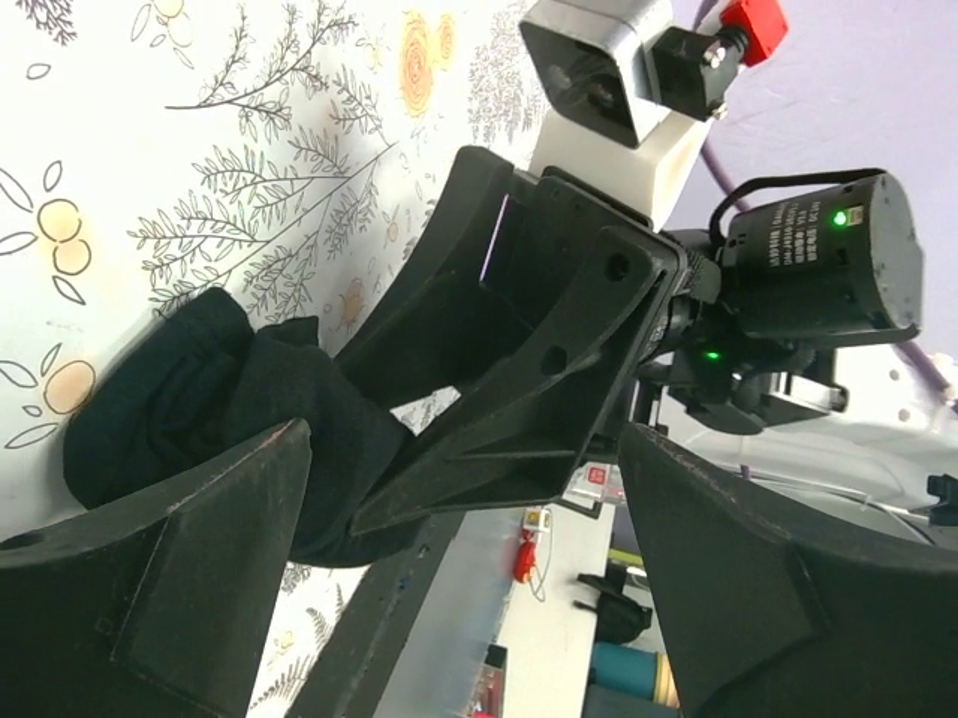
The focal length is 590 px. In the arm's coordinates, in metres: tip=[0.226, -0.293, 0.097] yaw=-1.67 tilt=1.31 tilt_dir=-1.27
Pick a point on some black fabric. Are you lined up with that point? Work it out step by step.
Black fabric: at (207, 382)
Going straight down, the gripper lands at: (237, 396)
Error right in the picture ~ -0.006 m
Error up in the picture ~ 0.006 m
Picture right, in the arm's axes = (cos(yaw), sin(yaw)) = (cos(-1.67), sin(-1.67)) = (-0.099, -0.995)
Picture up, in the arm's axes = (-sin(yaw), cos(yaw)) = (0.995, -0.099)
Move = error right * picture right + error up * picture up = -0.006 * (-0.099, -0.995) + 0.006 * (0.995, -0.099) = (0.007, 0.005) m
Target = tip + move = (0.226, -0.293) + (0.007, 0.005) = (0.233, -0.288) m
Length of the move = sqrt(0.007**2 + 0.005**2) = 0.009 m
Lined up (within 0.02 m)? 0.009 < 0.02, so yes
